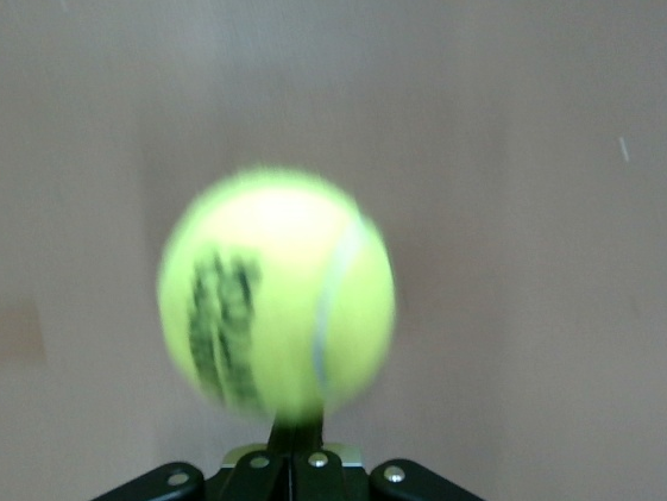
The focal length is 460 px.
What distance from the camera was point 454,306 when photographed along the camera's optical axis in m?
0.174

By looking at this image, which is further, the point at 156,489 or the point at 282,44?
the point at 282,44

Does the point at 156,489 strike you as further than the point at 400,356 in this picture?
No

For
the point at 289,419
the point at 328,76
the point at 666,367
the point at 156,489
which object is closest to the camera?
the point at 156,489

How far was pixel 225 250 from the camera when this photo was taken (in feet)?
0.361

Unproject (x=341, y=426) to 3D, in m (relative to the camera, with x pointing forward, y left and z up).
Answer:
(0.176, -0.003, -0.068)

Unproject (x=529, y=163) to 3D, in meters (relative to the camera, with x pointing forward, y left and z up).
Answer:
(0.169, -0.072, 0.032)

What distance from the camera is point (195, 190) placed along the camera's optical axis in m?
0.161

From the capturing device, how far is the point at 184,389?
0.557 feet

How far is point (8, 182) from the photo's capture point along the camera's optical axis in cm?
15.6

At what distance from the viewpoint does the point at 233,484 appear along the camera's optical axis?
107mm

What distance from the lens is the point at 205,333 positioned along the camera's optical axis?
109 millimetres

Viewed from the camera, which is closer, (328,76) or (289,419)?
(289,419)

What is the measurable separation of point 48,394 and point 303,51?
0.153m

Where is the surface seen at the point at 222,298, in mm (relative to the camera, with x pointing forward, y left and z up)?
(108, 26, -11)

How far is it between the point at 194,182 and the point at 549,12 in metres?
0.139

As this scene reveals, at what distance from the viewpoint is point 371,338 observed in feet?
0.396

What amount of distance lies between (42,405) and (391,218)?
145 mm

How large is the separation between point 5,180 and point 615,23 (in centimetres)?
22.1

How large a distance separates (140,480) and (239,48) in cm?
13.3

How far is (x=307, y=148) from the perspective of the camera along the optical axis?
0.531 feet

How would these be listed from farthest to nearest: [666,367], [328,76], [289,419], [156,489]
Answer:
[666,367]
[328,76]
[289,419]
[156,489]

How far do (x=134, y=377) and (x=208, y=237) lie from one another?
0.085m
